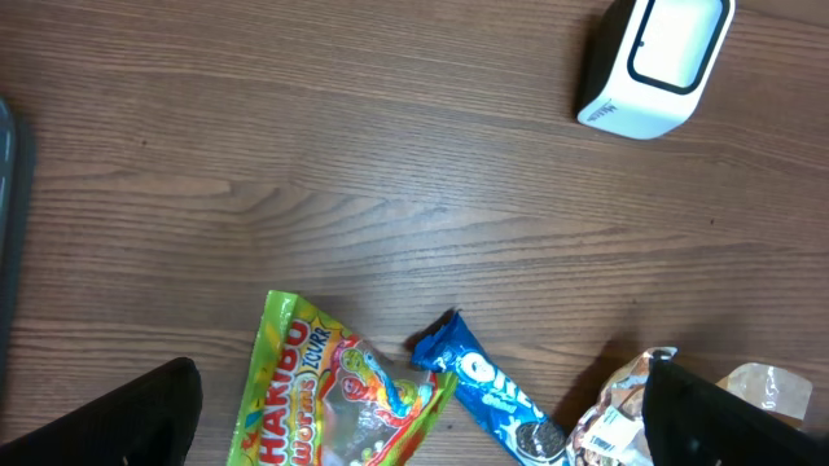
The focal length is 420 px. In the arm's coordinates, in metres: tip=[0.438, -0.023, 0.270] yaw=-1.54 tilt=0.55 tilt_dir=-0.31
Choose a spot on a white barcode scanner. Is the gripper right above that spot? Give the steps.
White barcode scanner: pixel (661, 36)
Spot straight below the gripper: (349, 292)
Gap right in the picture ≈ 0.245 m
Gap up in the picture ≈ 0.216 m
Picture right, in the arm's axes = (cos(yaw), sin(yaw)) = (cos(-1.54), sin(-1.54)) = (0.031, -1.000)
Picture up, in the arm's axes = (-sin(yaw), cos(yaw)) = (1.000, 0.031)
Move = gap right × picture right + gap up × picture up = 0.245 × (0.031, -1.000) + 0.216 × (1.000, 0.031) = (0.224, -0.238) m
New position = tip + move = (0.438, -0.023) + (0.224, -0.238) = (0.662, -0.261) m
Distance to move = √(0.224² + (-0.238)²) = 0.327 m
Lined up (within 0.02 m)? 0.327 ≥ 0.02, so no
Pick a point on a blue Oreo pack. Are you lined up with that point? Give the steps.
Blue Oreo pack: pixel (508, 414)
Spot straight below the gripper: (349, 292)
Gap right in the picture ≈ 0.131 m
Gap up in the picture ≈ -0.099 m
Picture right, in the arm's axes = (cos(yaw), sin(yaw)) = (cos(-1.54), sin(-1.54)) = (0.031, -1.000)
Picture up, in the arm's axes = (-sin(yaw), cos(yaw)) = (1.000, 0.031)
Move = gap right × picture right + gap up × picture up = 0.131 × (0.031, -1.000) + (-0.099) × (1.000, 0.031) = (-0.095, -0.134) m
New position = tip + move = (0.438, -0.023) + (-0.095, -0.134) = (0.343, -0.157) m
Distance to move = √((-0.095)² + (-0.134)²) = 0.164 m
Lined up (within 0.02 m)? 0.164 ≥ 0.02, so no
